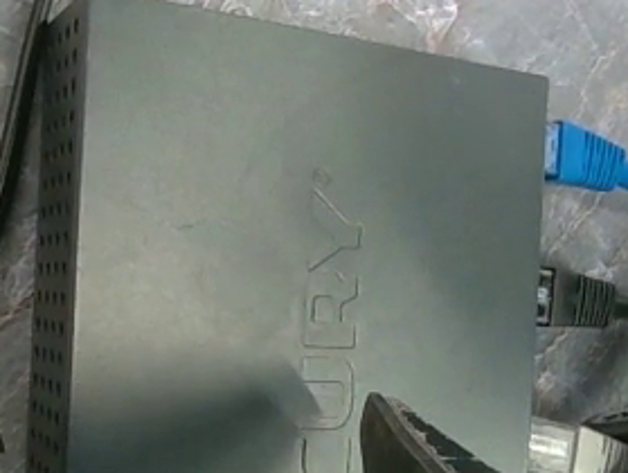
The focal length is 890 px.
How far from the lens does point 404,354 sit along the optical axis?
169 mm

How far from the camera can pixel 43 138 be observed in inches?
6.08

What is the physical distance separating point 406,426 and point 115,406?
0.152ft

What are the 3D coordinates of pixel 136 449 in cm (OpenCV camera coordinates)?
(-2.9, 3.5, 14.1)

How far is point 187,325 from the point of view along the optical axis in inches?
5.75

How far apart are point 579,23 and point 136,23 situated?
5.10 inches

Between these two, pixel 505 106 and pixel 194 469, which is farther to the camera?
pixel 505 106

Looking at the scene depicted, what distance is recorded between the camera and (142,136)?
0.143m

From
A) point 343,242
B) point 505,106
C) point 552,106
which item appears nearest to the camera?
point 343,242

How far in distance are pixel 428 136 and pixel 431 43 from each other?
0.138 ft

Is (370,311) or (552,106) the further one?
(552,106)

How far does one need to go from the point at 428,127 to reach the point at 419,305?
34 millimetres

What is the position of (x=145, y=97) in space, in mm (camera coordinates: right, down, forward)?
(-28, -22, 143)

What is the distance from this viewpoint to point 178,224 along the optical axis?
0.478 feet

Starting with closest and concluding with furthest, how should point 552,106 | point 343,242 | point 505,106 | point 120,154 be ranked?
point 120,154 → point 343,242 → point 505,106 → point 552,106

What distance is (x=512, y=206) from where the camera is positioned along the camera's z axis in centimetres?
18.5

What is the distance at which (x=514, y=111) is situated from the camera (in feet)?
0.609

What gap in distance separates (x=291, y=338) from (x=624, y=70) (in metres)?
0.131

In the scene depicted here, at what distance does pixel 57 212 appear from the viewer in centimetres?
14.5

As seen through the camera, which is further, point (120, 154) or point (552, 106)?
point (552, 106)

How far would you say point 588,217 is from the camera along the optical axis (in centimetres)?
23.2

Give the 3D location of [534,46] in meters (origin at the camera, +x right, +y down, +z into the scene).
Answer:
(0.052, -0.045, 0.224)

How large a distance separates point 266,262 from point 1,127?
0.054 metres
